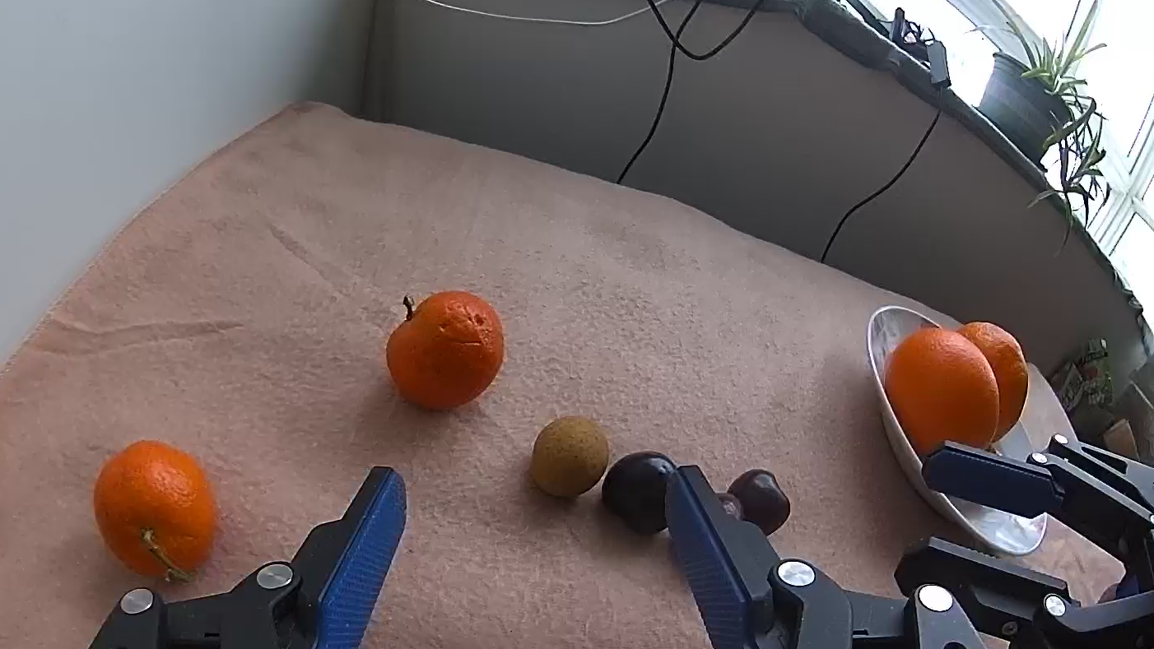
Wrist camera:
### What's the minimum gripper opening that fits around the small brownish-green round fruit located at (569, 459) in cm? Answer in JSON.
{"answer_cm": 2.4}

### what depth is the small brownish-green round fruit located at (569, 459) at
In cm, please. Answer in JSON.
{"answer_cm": 15.5}

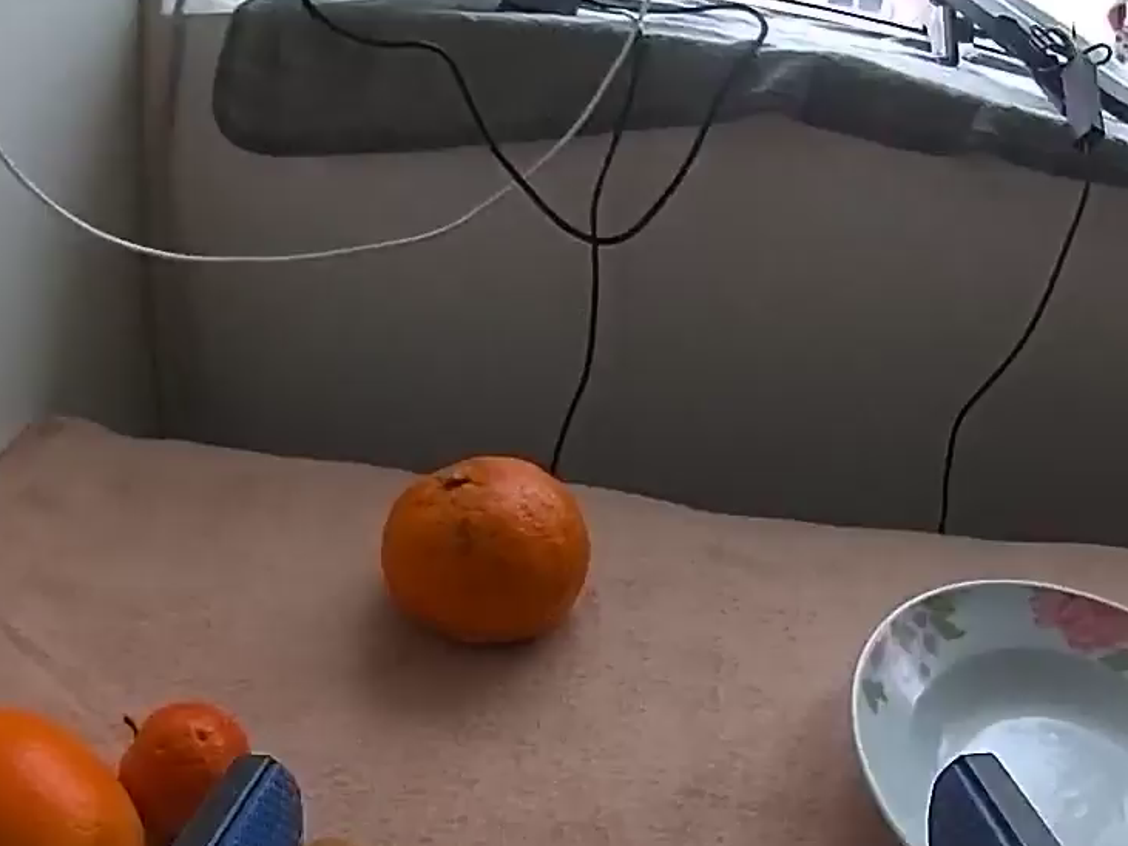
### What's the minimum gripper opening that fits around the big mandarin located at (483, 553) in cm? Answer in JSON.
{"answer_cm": 7.2}

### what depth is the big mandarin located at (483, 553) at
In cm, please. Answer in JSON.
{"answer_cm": 31.0}

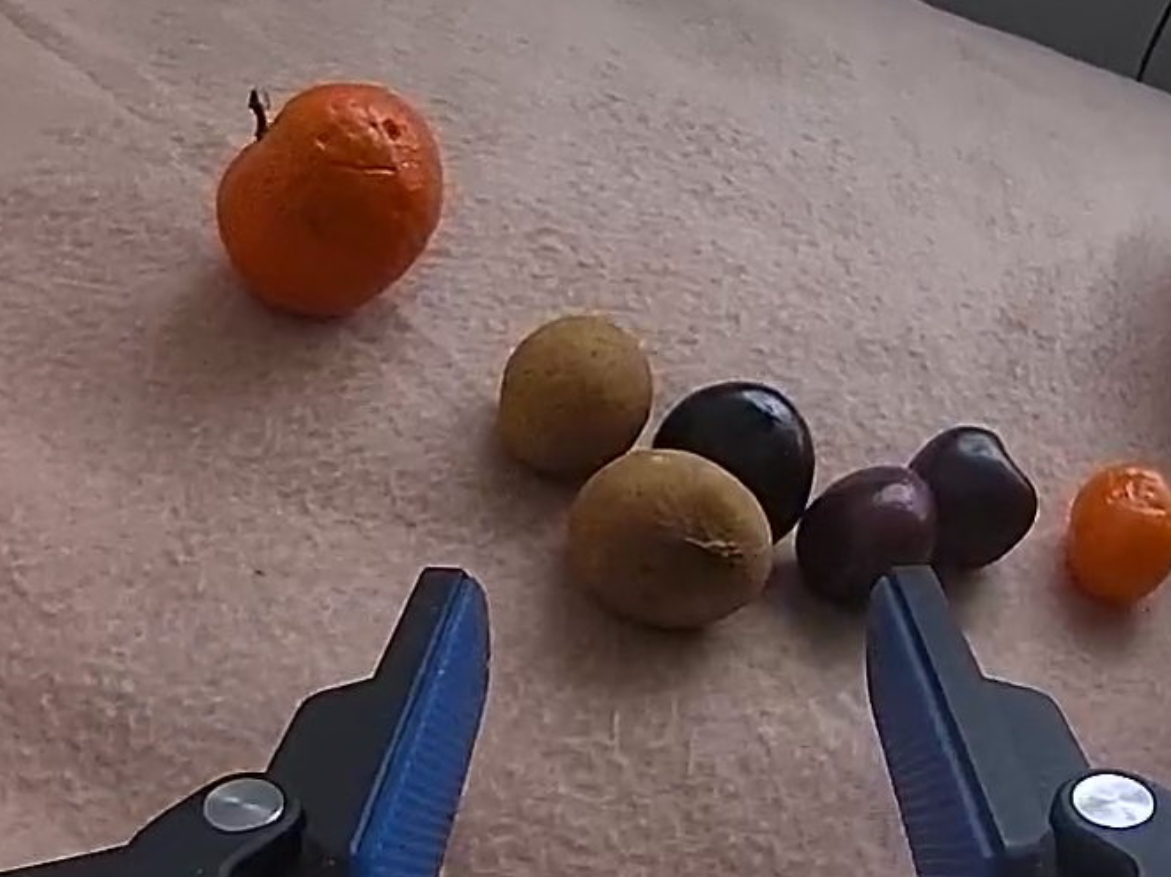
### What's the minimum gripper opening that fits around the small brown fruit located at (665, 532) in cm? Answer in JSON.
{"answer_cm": 3.0}

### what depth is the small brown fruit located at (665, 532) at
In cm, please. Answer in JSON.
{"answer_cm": 15.2}

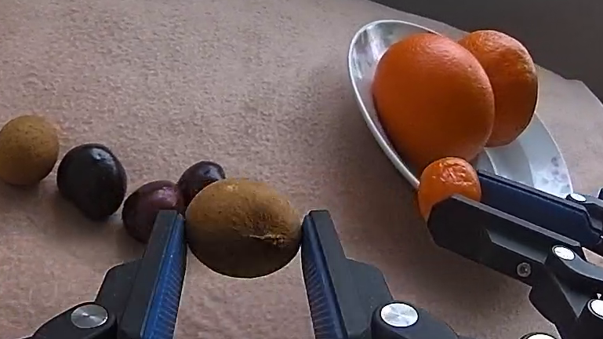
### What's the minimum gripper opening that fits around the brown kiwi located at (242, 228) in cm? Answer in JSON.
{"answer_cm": 2.8}

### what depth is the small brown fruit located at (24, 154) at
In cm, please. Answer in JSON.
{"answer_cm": 16.1}

